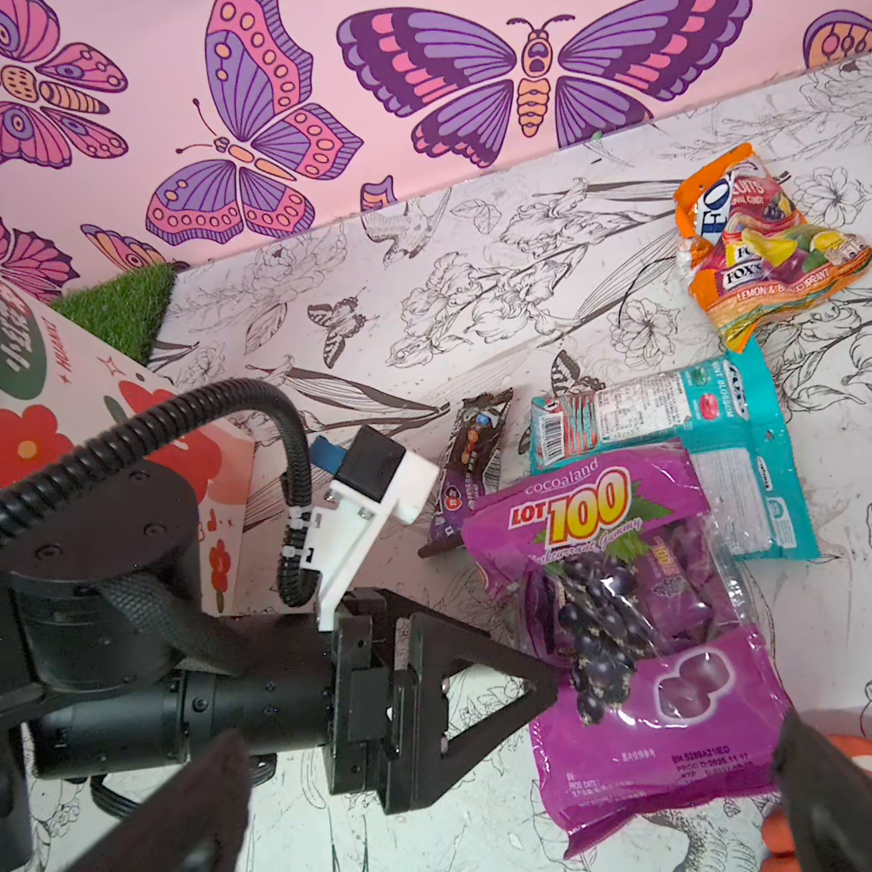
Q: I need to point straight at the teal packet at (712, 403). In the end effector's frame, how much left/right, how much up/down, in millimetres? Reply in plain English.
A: To line the gripper up with the teal packet at (712, 403) in its own frame, it should move 123 mm to the right and 33 mm down.
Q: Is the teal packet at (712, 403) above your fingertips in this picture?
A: Yes.
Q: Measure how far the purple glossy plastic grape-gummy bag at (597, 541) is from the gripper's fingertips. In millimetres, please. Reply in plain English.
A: Right now, the purple glossy plastic grape-gummy bag at (597, 541) is 172 mm from the gripper tips.
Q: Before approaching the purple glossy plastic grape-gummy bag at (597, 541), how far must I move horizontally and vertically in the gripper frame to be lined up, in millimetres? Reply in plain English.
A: The sideways and vertical offset from the gripper's axis to the purple glossy plastic grape-gummy bag at (597, 541) is 40 mm to the right and 63 mm down.
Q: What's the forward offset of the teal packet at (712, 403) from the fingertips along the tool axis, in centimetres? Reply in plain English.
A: The gripper's remaining advance to be level with the teal packet at (712, 403) is 25 cm.
